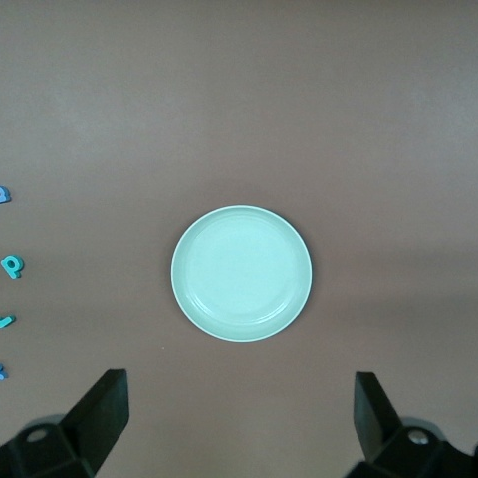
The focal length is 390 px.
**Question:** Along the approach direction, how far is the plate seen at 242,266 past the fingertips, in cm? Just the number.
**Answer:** 39.8

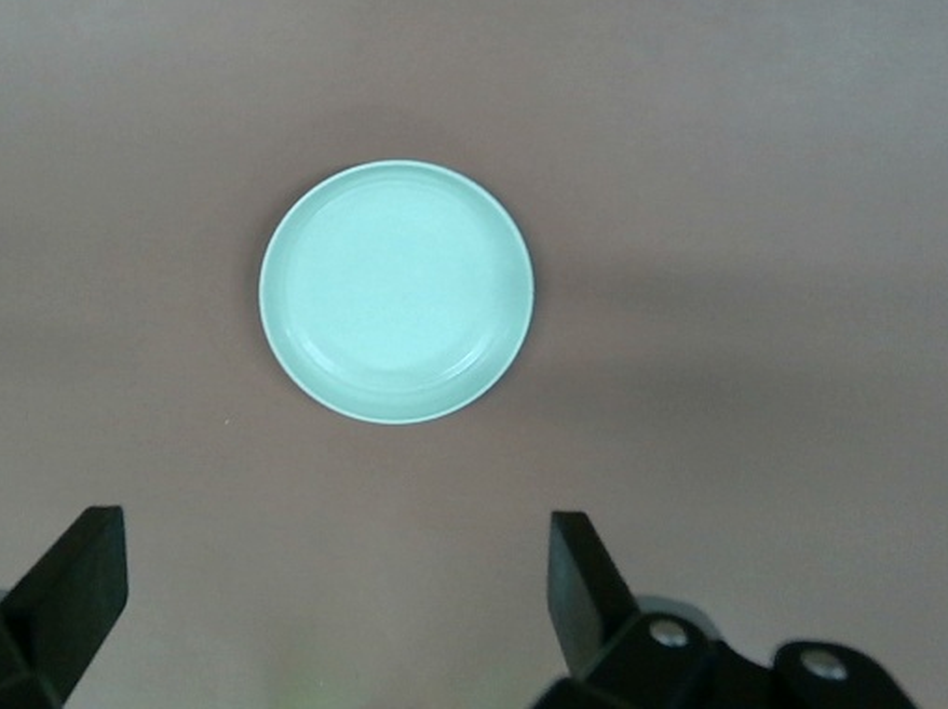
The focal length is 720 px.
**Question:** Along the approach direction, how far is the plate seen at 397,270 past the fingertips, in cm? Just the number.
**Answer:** 37.9

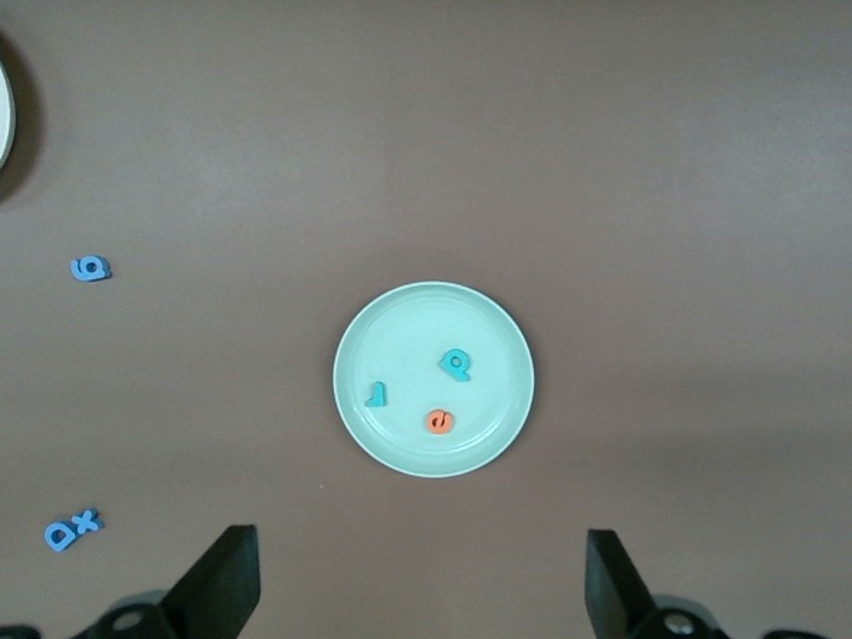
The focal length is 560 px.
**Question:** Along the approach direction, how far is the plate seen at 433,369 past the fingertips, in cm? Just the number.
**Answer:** 40.5

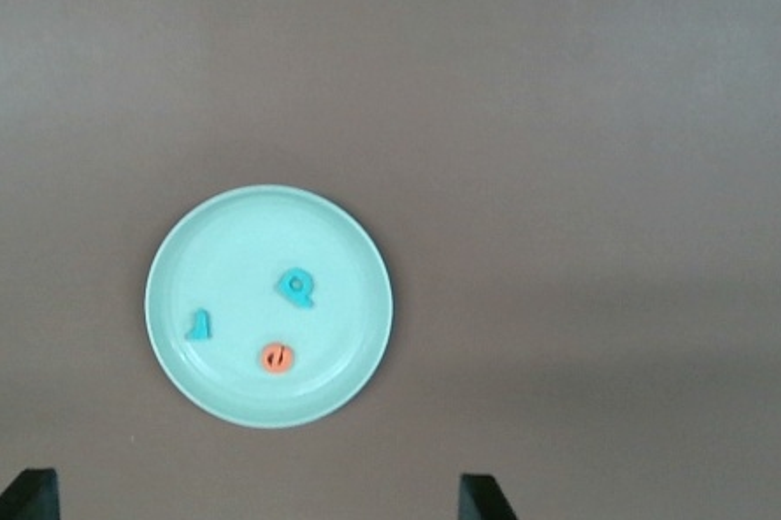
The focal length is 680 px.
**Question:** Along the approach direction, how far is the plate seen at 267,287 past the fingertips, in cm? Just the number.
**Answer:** 39.8

